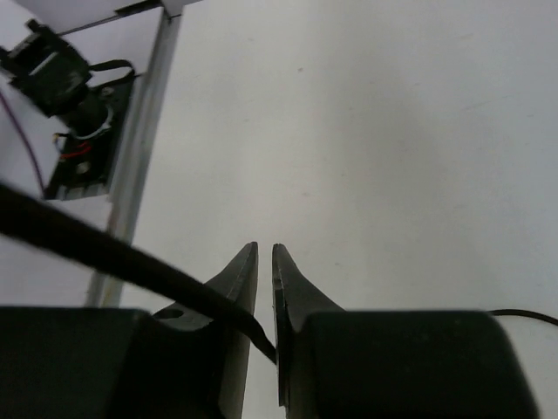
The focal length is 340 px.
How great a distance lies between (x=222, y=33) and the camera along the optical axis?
570mm

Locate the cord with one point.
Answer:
[105,253]

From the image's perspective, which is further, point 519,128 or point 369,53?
point 369,53

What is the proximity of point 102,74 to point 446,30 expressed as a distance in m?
0.54

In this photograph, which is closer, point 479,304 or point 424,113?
point 479,304

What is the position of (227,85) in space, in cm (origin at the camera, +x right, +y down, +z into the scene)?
(-7.6, -18.9, 49.7)

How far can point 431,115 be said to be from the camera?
37.3 centimetres

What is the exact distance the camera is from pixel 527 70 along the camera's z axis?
0.37 m

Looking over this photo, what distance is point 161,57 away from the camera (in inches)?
23.36

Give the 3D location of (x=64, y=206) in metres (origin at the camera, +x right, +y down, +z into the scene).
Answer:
(-0.294, -0.011, 0.464)

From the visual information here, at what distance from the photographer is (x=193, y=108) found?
1.615ft

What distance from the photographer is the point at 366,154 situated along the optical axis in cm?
37.1

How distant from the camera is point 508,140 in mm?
332

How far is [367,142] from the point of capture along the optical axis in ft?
1.24

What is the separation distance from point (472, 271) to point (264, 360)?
192mm

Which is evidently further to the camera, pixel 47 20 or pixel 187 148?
pixel 47 20

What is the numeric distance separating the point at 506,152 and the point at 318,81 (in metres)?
0.24

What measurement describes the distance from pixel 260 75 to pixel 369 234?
29.4 centimetres
